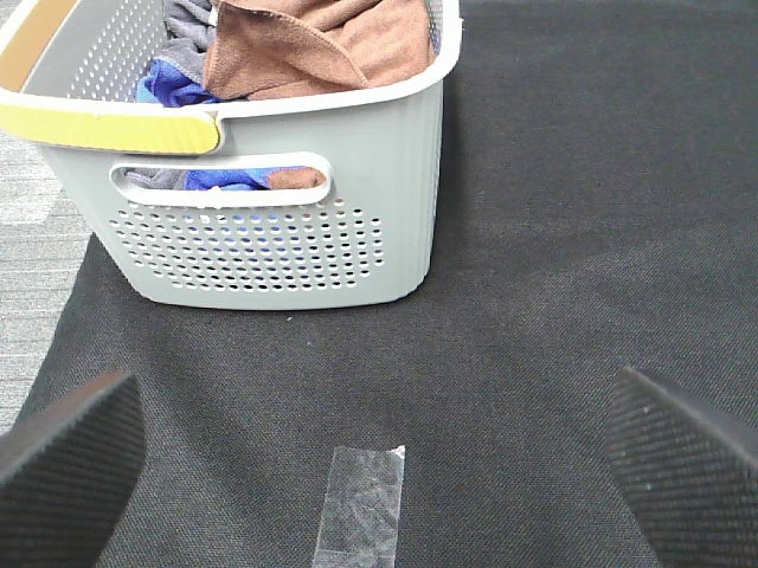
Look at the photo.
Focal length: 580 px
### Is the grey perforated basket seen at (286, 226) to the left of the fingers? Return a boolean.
True

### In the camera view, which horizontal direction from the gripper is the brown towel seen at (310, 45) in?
Left.

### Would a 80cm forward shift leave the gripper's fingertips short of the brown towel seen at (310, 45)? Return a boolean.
False

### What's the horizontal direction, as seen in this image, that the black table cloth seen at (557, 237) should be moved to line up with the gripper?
Left.

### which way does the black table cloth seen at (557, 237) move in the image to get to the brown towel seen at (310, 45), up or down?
Up.

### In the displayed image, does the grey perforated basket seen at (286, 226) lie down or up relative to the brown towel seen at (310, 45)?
Down.

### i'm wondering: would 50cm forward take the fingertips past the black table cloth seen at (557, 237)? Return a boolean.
True

